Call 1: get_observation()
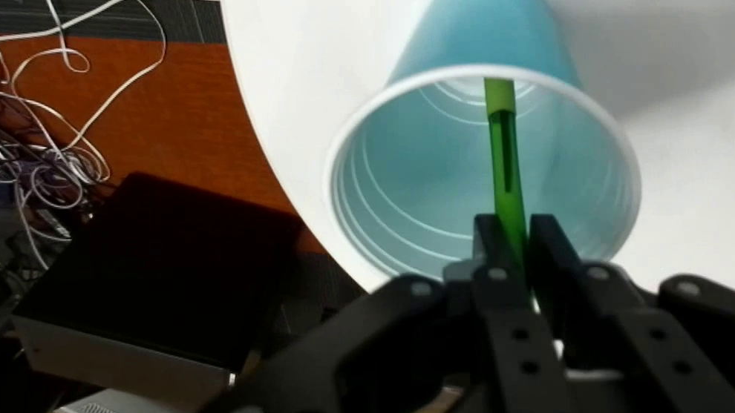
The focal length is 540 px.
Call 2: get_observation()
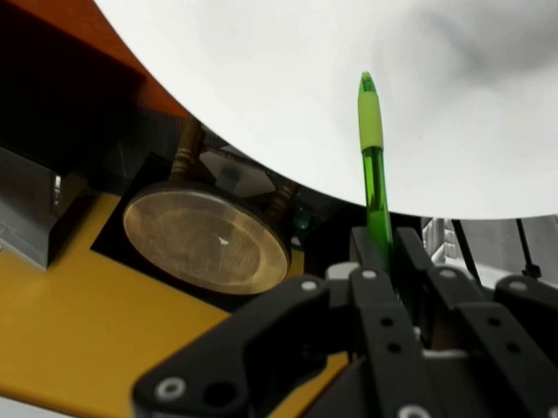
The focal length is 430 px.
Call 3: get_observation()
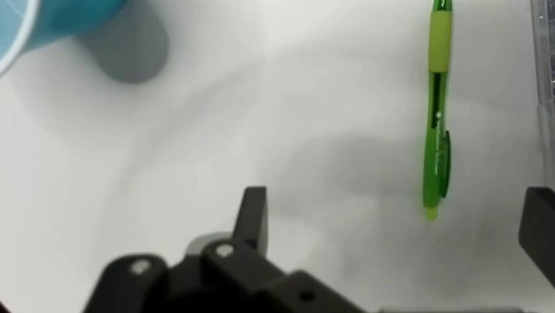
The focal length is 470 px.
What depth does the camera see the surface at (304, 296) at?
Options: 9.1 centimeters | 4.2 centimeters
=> 9.1 centimeters
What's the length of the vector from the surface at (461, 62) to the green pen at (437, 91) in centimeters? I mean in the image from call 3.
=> 2.0 centimeters
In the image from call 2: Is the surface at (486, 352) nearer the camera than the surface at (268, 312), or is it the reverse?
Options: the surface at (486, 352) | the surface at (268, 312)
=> the surface at (486, 352)
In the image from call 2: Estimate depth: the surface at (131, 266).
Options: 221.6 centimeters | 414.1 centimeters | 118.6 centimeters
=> 118.6 centimeters
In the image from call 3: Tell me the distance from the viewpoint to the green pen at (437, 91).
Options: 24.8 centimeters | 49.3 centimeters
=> 24.8 centimeters
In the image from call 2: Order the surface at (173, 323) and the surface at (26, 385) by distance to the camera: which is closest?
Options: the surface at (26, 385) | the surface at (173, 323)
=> the surface at (26, 385)
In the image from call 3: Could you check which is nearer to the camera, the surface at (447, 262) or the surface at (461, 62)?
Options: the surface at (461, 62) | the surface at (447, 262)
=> the surface at (461, 62)
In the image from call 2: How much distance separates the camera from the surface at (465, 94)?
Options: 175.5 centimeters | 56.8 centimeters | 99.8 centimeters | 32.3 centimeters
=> 32.3 centimeters
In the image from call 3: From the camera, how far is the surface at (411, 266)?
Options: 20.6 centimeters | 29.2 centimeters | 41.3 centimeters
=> 29.2 centimeters
